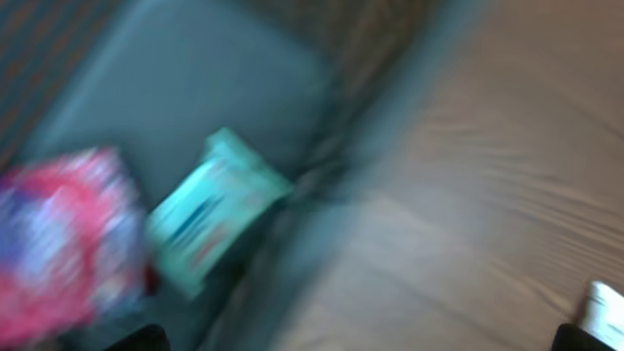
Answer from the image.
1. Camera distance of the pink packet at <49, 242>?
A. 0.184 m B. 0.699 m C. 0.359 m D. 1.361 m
C.
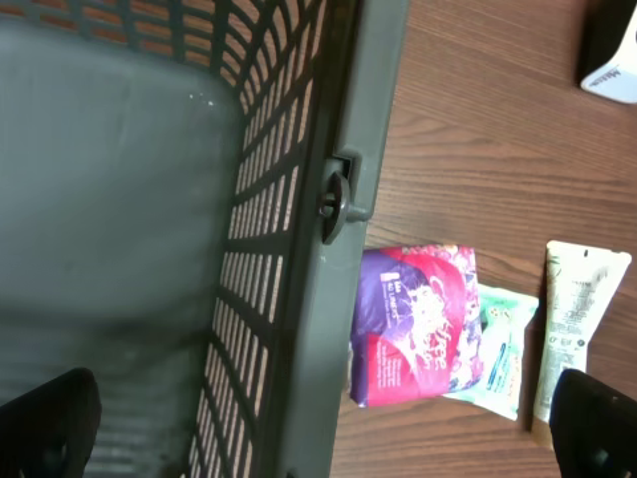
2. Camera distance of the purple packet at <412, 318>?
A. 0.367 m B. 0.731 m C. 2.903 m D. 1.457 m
A.
